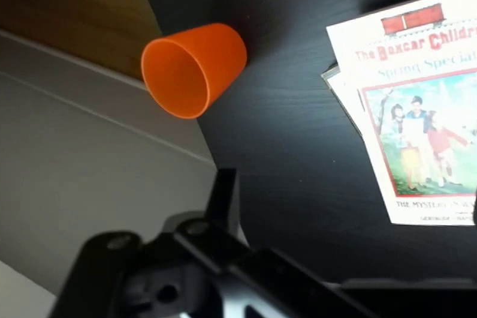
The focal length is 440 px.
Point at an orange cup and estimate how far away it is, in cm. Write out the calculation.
Location: (188, 82)
Edge pixels: (154, 100), (227, 25)
Size in the image = sqrt((227 - 154)^2 + (100 - 25)^2) = 105 px
Physical size ≈ 10.1 cm
Depth = focal length * physical size / size in the image = 440 * 10.1 / 105 = 42.3 cm
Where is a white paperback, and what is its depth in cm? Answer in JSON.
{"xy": [433, 56], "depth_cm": 32.9}
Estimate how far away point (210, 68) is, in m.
0.383
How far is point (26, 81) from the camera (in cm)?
118.8
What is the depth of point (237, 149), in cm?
52.7
